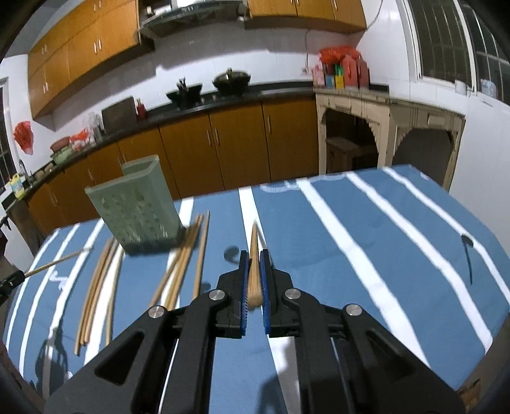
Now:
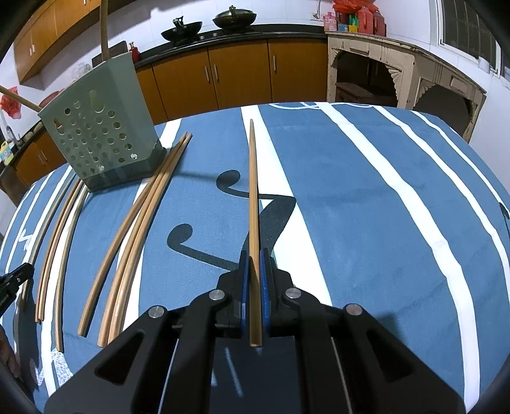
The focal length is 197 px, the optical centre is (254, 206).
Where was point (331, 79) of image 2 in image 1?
[321, 136]
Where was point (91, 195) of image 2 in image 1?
[127, 256]
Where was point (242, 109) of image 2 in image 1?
[240, 192]
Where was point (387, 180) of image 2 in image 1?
[339, 246]
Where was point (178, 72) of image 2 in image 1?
[183, 134]
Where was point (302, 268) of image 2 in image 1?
hidden
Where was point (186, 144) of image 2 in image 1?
[200, 224]
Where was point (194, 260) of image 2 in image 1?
hidden
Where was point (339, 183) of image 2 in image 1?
[303, 252]
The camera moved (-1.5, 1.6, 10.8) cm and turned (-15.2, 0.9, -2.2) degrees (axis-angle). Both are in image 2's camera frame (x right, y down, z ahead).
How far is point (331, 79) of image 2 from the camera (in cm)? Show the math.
Match in image 1: (321, 136)
Lens distortion: too large to triangulate
Depth by eye: about 104.9 cm
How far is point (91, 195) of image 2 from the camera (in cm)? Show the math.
Match in image 1: (127, 256)
Lens distortion: too large to triangulate
Depth by eye: about 20.3 cm
